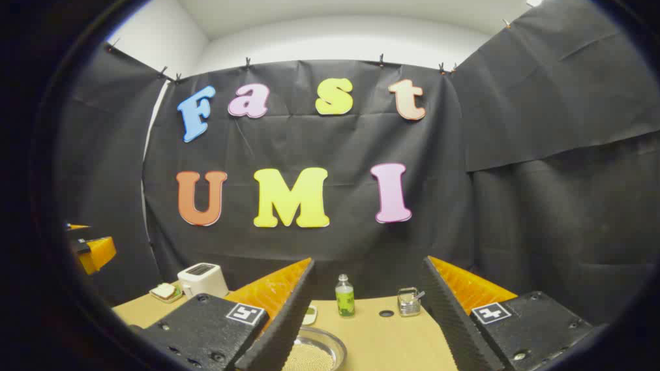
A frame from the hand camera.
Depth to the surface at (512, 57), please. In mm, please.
470

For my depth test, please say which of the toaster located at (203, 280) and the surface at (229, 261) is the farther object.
surface at (229, 261)

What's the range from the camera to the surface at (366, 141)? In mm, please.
988

